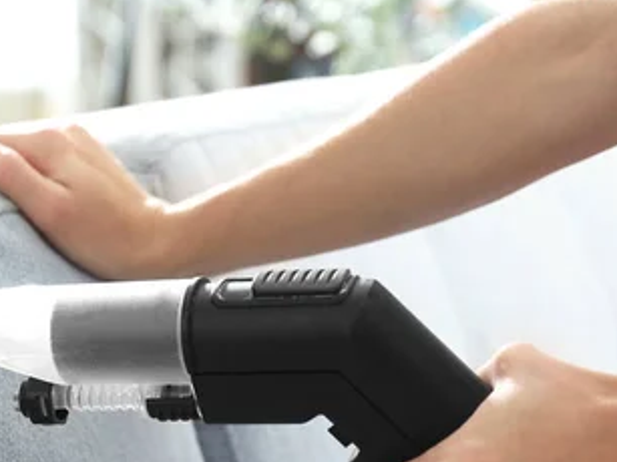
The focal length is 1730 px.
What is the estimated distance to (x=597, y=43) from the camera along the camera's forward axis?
1090 millimetres

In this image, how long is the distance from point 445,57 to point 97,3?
13.2 ft

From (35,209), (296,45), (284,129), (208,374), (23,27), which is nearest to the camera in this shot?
(208,374)

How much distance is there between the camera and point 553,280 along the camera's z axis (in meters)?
1.48

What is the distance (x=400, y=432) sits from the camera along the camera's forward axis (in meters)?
0.73

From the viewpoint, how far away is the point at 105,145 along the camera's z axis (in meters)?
1.11

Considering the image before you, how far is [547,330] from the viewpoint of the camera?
143 centimetres

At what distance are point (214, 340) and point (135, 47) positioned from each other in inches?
158

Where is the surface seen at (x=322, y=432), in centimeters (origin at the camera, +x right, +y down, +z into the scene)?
(1, 13, 113)

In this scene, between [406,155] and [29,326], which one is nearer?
[29,326]

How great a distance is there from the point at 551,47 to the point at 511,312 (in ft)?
1.15

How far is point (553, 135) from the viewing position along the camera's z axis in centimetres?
109

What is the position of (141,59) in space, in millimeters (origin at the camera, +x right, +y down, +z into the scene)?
(-447, -461, 4650)

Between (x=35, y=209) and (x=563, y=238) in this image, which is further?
(x=563, y=238)

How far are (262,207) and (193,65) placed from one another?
361cm

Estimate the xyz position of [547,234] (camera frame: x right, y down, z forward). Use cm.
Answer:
(21, 0, 152)

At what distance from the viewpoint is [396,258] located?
1289mm

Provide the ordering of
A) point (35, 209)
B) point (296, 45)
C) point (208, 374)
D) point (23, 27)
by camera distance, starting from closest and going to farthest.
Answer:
point (208, 374), point (35, 209), point (296, 45), point (23, 27)

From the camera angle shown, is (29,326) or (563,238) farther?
(563,238)

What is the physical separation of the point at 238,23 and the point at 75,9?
1006 mm

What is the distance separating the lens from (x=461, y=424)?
745 mm

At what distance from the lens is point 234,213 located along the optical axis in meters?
1.04

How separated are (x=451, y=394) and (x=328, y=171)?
0.34m
